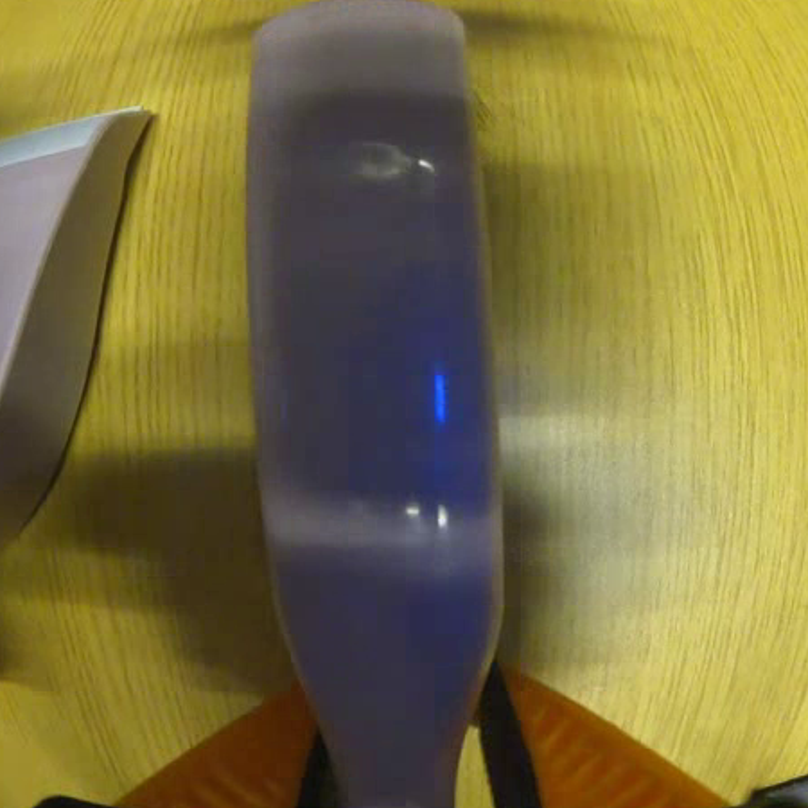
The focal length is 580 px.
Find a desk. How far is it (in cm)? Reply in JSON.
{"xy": [785, 342], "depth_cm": 12.4}
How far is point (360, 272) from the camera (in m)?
0.080
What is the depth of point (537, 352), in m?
0.128
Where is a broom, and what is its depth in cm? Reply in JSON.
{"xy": [372, 342], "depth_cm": 8.2}
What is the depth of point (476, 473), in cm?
8.9
